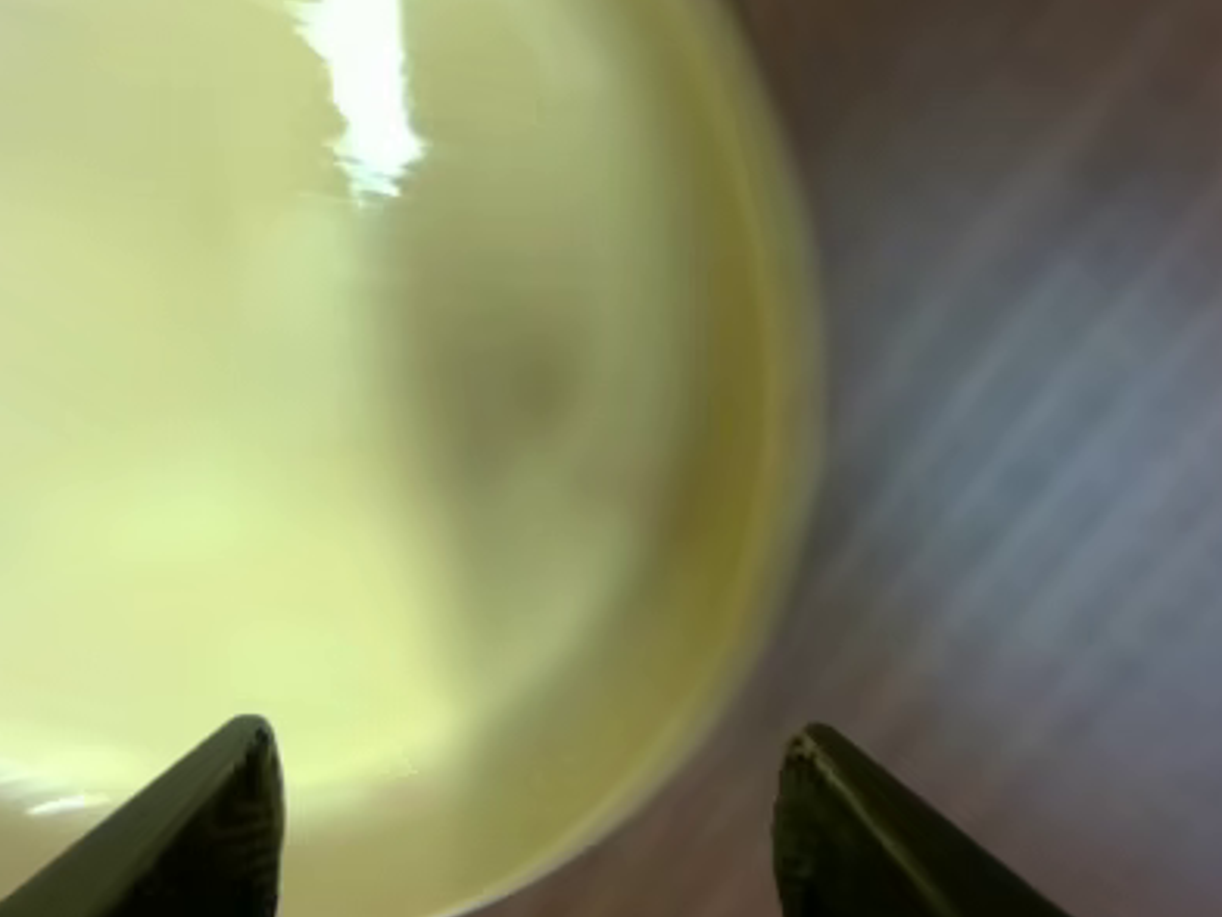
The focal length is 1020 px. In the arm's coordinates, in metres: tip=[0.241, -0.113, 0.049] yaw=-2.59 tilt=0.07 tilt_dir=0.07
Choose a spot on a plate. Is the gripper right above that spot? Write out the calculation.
Plate: pixel (160, 285)
Where the gripper would land: (549, 513)
Gap right in the image ≈ -0.052 m
Gap up in the image ≈ 0.032 m
Image right, in the arm's axes = (cos(yaw), sin(yaw)) = (cos(-2.59), sin(-2.59)) = (-0.852, -0.524)
Image up, in the arm's axes = (-sin(yaw), cos(yaw)) = (0.524, -0.852)
Move = gap right × image right + gap up × image up = -0.052 × (-0.852, -0.524) + 0.032 × (0.524, -0.852) = (0.061, 0.000) m
Goal = tip + move = (0.241, -0.113) + (0.061, 0.000) = (0.302, -0.113) m
Distance to move = √(0.061² + 0.000²) = 0.061 m
Lined up (within 0.02 m)? 0.061 ≥ 0.02, so no
